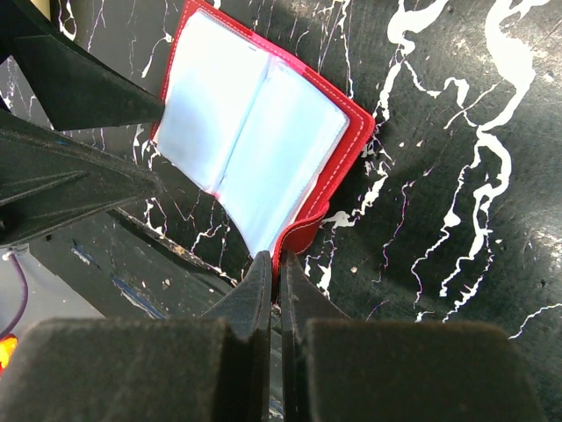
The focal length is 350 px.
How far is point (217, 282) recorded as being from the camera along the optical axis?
26.9 centimetres

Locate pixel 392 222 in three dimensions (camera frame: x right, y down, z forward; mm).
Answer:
(58, 4, 179)

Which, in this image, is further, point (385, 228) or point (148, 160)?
point (148, 160)

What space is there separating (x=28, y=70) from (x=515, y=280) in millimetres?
290

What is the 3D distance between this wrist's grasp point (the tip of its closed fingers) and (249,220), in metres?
0.06

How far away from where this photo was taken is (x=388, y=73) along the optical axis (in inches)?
6.44

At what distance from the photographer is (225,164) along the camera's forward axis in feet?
0.70

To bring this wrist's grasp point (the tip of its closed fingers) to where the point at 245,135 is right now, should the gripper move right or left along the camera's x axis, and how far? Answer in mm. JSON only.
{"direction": "left", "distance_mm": 19}

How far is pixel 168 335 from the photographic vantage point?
0.106 ft

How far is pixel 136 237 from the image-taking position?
312 millimetres

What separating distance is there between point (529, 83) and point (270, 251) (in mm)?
140

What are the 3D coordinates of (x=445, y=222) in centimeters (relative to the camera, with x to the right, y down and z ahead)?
(7.9, 0.4, 16.5)

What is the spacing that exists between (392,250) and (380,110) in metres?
0.07

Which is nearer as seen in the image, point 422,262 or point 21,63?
point 422,262

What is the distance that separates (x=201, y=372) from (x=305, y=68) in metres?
0.18

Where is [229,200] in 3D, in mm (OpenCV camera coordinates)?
(-32, -9, 215)

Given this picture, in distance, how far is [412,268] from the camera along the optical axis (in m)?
0.18

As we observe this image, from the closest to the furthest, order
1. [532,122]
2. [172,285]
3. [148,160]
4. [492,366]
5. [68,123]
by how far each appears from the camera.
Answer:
[492,366], [532,122], [68,123], [148,160], [172,285]

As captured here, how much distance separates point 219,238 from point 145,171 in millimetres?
87

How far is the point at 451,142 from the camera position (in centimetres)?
15.6

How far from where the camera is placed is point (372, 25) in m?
0.16

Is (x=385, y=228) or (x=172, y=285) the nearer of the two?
(x=385, y=228)

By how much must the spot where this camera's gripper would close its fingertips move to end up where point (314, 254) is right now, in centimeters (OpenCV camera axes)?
(2.2, 0.4, 6.0)

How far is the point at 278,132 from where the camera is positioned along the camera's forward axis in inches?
7.22

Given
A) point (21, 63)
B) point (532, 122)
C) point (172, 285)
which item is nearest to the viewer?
point (532, 122)

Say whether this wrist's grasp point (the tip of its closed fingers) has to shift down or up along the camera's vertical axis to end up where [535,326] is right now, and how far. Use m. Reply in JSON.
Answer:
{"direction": "down", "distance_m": 0.031}

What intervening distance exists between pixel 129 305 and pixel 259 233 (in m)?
0.21
